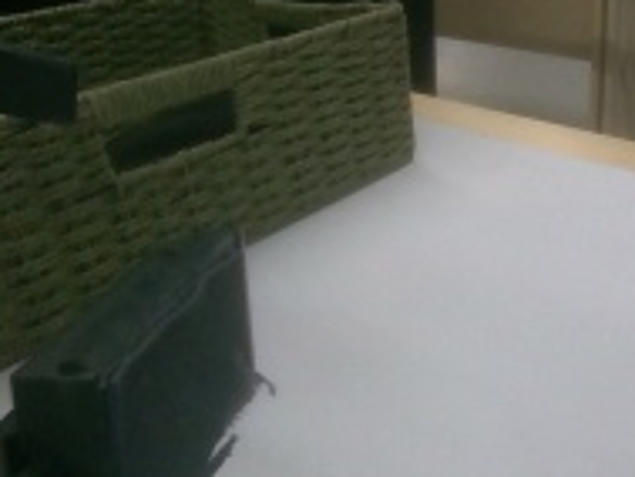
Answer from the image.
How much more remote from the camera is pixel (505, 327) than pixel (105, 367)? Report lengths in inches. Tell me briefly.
By about 11.7 in.

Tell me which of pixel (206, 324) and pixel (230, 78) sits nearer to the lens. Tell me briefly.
Pixel (206, 324), by the look of it.

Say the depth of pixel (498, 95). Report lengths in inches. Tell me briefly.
It's 103.3 in away.

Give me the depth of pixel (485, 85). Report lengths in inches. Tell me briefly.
I'd say 105.8 in.

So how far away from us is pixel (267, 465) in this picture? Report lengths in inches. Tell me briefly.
About 12.3 in.

